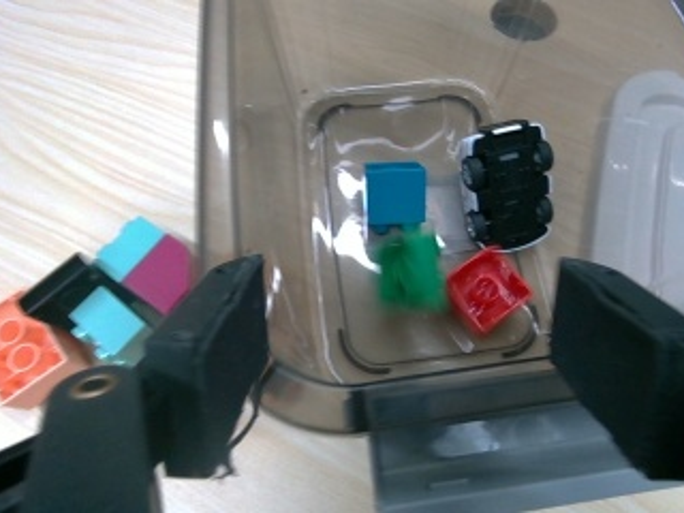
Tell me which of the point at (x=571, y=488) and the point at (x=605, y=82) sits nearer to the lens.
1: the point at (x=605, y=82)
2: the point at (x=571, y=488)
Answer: 2: the point at (x=571, y=488)
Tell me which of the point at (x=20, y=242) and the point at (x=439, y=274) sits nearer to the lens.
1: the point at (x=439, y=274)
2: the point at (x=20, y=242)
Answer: 1: the point at (x=439, y=274)
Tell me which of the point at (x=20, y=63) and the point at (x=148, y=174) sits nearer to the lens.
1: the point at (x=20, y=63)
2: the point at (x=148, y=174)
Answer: 2: the point at (x=148, y=174)
